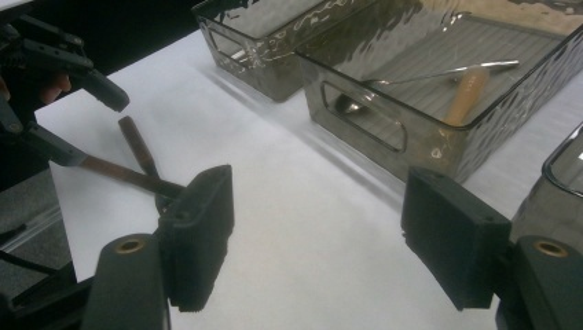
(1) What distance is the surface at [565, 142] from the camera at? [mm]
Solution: 144 millimeters
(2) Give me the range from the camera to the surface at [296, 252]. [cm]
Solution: 21.7 centimeters
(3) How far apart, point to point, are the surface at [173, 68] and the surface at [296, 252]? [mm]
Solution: 346 millimeters
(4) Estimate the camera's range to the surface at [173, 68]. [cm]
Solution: 43.5 centimeters
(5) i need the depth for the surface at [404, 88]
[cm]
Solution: 30.3 centimeters
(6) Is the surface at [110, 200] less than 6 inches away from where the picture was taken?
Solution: nope
